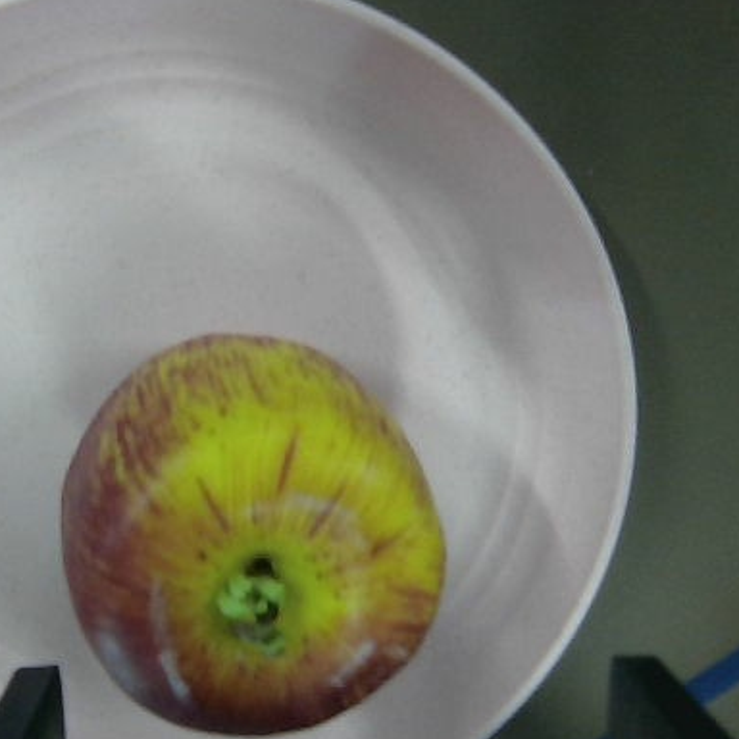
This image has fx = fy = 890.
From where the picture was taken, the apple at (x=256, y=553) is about 6.0 inches away.
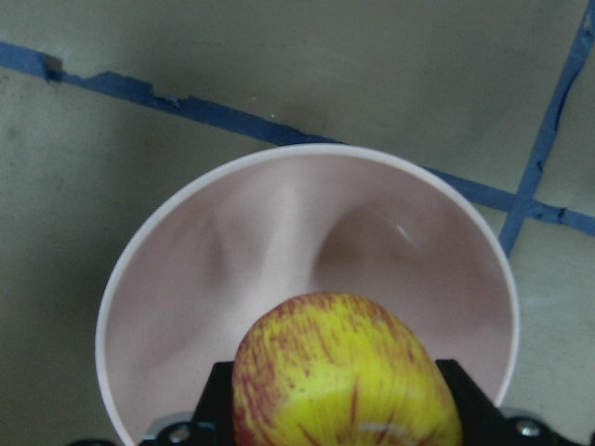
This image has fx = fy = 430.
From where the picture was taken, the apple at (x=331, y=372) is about 5.2 inches away.
